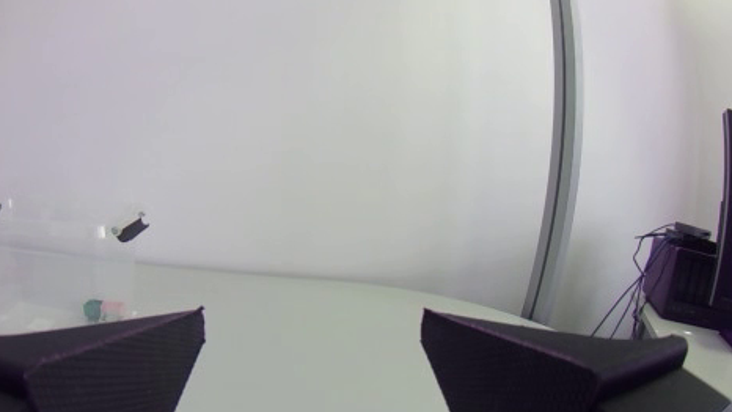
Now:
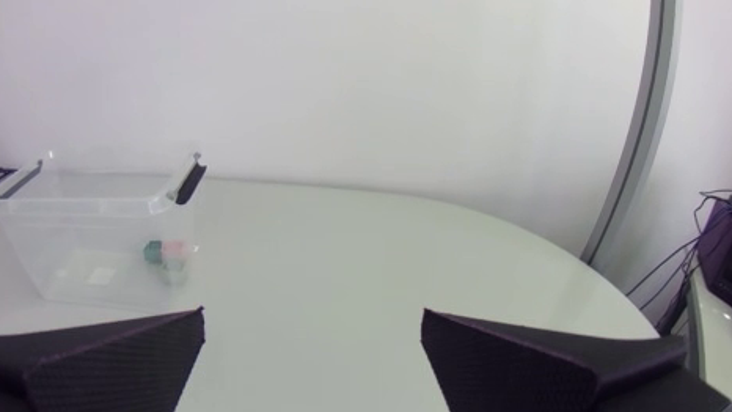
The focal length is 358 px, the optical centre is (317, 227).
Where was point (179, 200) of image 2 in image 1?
[122, 237]
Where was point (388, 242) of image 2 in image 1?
[320, 310]
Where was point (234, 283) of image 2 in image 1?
hidden
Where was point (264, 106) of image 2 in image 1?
[203, 192]
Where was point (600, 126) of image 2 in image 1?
[521, 191]
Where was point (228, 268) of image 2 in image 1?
hidden
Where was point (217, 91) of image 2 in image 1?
[161, 177]
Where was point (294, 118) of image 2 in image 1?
[230, 204]
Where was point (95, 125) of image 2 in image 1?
[47, 200]
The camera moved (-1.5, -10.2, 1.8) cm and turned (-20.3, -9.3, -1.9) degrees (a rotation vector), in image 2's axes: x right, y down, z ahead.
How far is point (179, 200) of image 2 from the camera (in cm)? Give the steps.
Same point in image 1: (122, 237)
Lens distortion: too large to triangulate
Depth ≈ 36.2 cm
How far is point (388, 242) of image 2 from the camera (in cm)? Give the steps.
Same point in image 1: (320, 310)
Lens distortion: small
Corrected for the turn = (320, 310) rotated by (20.3, 9.3, 1.9) degrees = (378, 183)
Disparity in y = 183 − 242 = -59 px
Pixels from centre = 183 − 227 = -44 px
Depth = (focal length × move down − pixels from centre × move ahead) ÷ disparity = (358 × (-10.2) − (-44) × 1.8) ÷ (-59) = (-3651.6 − (-79.2)) ÷ (-59) = -3572.4 ÷ (-59) = 60.5 cm
